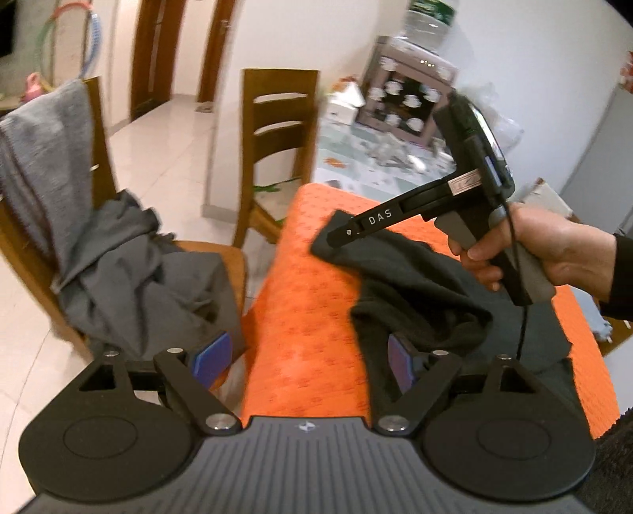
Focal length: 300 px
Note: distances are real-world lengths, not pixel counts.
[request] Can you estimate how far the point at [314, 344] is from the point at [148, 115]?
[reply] about 120.8 inches
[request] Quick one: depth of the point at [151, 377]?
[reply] about 3.3 inches
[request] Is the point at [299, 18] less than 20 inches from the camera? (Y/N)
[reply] N
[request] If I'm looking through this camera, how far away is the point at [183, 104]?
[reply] about 107.2 inches
